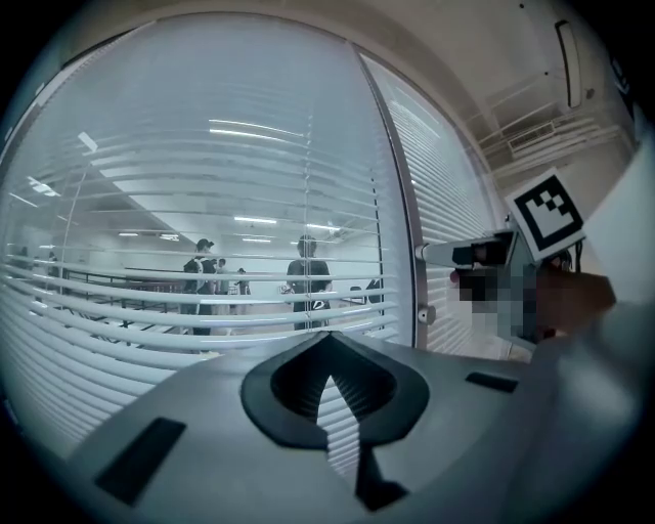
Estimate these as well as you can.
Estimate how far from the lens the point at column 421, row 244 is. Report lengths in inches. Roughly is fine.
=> 9 inches
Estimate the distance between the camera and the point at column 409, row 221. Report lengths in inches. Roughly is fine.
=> 9 inches
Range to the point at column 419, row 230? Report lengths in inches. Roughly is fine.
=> 9 inches
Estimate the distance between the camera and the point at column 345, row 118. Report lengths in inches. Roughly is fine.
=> 9 inches
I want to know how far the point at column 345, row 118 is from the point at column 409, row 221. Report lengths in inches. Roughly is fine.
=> 9 inches
